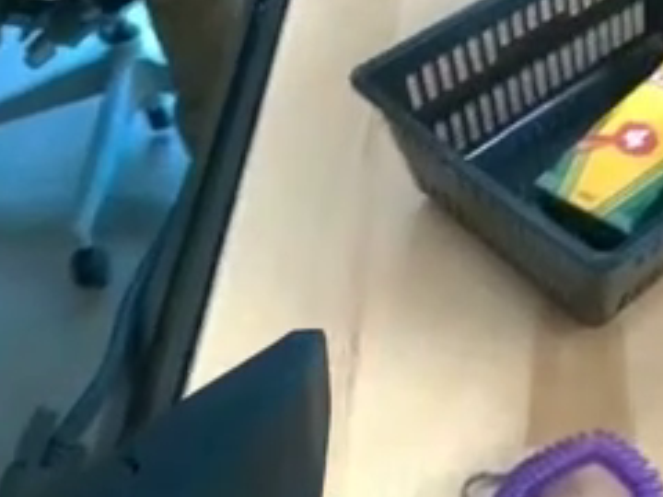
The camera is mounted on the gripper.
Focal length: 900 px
camera to the spot at (139, 81) distance pls
Round it.
=> 1.56 m.
how far is it the spot at (59, 225) to the spot at (366, 288)
Round it.
=> 1.34 m.
If you measured from the camera, would the spot at (360, 227) or the spot at (59, 225) be closer?
=> The spot at (360, 227).
The spot at (360, 227) from the spot at (584, 371), distance? Round it.
=> 0.10 m.
Can you tell how far the spot at (584, 371) is from the camera? Round it.
=> 0.26 m.
What is the distance between the camera and the spot at (366, 288)? Round it.
=> 0.30 m.
Quick sanity check: the spot at (454, 67) more than 0.7 m out from the camera?
=> No.
Compute the depth of the spot at (435, 316) in camera coordinates. Round it.
=> 0.29 m.
